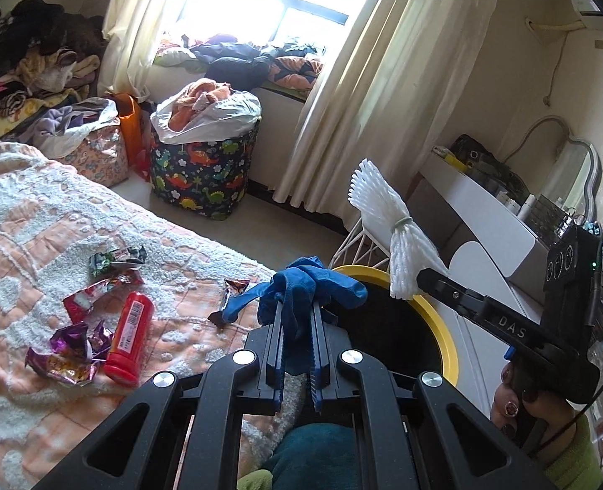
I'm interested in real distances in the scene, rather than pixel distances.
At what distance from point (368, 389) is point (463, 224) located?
1628 mm

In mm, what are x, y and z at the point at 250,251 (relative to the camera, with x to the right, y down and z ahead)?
(-239, 32, 1186)

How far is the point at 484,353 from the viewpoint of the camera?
1.596 feet

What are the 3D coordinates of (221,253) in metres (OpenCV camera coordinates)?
(-0.118, 0.012, 0.365)

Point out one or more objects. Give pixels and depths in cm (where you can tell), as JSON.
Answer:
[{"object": "purple wrapper", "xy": [69, 351]}, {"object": "yellow-rimmed trash bin", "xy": [445, 328], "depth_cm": 39.4}, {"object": "curtains", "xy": [362, 107], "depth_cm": 110.8}, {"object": "white desk", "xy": [487, 224], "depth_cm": 66.4}, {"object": "red tube", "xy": [130, 335], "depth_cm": 18.1}, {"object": "crumpled blue glove", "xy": [311, 287], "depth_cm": 10.7}]

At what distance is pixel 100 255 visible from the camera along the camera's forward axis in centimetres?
24.9

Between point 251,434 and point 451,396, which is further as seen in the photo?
point 251,434

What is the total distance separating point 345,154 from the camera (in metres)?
1.25

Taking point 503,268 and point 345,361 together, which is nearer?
point 345,361

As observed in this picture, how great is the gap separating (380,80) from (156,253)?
121.1 centimetres

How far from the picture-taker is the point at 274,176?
1.44m

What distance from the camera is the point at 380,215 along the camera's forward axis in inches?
9.43

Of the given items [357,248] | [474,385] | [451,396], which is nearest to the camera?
[451,396]

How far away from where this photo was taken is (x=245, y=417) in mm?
200

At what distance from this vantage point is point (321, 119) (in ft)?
3.71

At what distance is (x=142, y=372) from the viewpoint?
7.35 inches

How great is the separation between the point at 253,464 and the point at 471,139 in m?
1.55

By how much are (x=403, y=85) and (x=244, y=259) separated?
3.963 feet
